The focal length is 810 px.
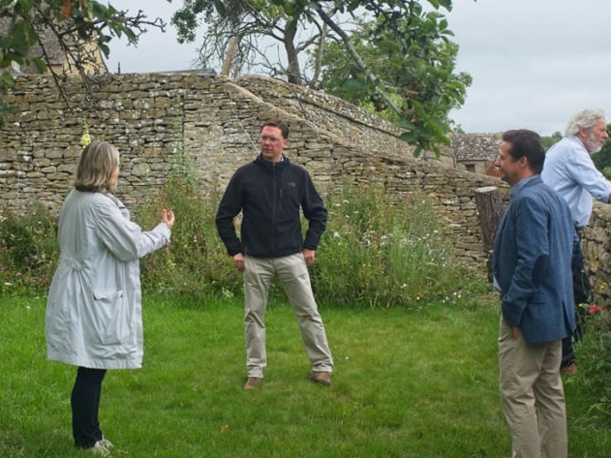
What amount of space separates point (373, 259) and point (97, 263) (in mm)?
5767

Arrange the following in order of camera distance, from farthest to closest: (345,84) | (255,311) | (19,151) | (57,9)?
1. (19,151)
2. (255,311)
3. (57,9)
4. (345,84)

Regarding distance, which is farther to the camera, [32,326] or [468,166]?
[468,166]

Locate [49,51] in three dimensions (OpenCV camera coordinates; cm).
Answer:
(-612, -424, 1914)

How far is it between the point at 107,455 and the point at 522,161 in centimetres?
291

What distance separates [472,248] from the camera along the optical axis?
12.5m

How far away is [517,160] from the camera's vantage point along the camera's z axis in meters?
4.34

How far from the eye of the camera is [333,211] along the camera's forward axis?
1137 centimetres

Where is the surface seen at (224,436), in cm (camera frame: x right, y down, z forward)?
(-54, 138, 536)

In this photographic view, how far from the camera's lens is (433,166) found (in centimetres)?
1299

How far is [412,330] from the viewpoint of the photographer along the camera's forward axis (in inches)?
346

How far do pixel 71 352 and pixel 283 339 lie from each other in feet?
12.8

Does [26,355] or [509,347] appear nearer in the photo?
[509,347]

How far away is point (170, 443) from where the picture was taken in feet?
17.0

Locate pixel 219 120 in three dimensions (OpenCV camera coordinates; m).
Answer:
(-1.48, -1.86, 13.83)

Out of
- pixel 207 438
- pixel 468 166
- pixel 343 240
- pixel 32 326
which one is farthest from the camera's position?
pixel 468 166

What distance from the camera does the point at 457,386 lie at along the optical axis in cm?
669

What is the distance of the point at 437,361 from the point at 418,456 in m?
2.43

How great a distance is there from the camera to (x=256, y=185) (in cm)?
655

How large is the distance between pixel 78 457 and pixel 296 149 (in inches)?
360

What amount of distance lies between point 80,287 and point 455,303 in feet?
21.1

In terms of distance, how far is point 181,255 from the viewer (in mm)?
10882

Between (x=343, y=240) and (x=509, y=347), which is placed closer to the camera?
(x=509, y=347)
